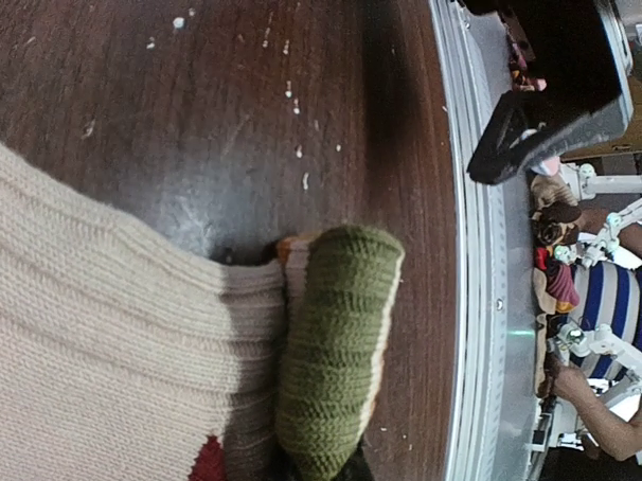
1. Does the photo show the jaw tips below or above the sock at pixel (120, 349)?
below
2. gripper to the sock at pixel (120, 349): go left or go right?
left
